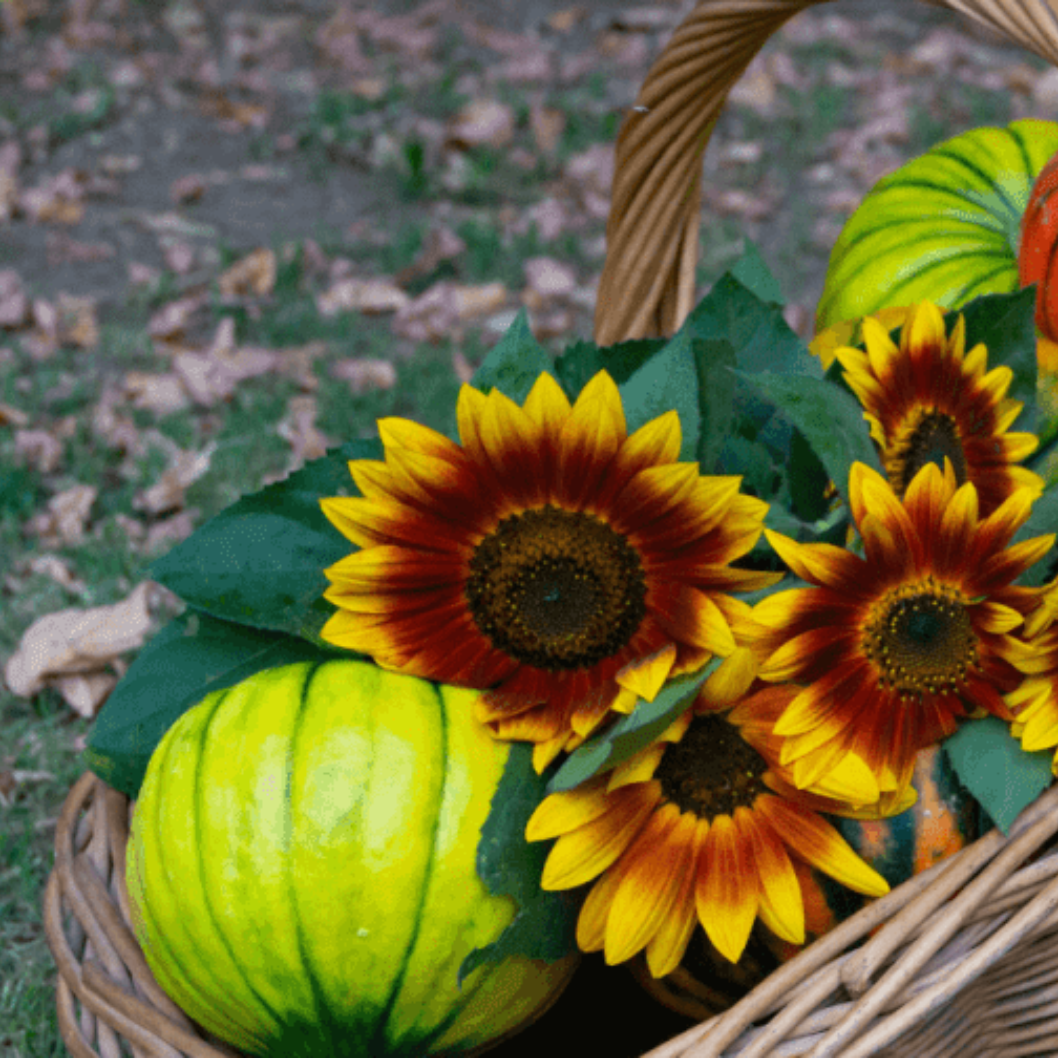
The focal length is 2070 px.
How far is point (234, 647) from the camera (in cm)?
67.6
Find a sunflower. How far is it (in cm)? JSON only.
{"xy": [540, 559], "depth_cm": 61.9}
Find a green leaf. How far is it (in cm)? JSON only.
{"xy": [179, 687], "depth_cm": 67.9}
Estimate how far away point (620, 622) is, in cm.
62.1
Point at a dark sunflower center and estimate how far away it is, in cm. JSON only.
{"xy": [557, 588], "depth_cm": 61.8}
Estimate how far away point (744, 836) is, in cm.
62.3
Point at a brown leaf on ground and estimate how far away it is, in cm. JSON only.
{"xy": [80, 647], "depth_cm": 97.0}
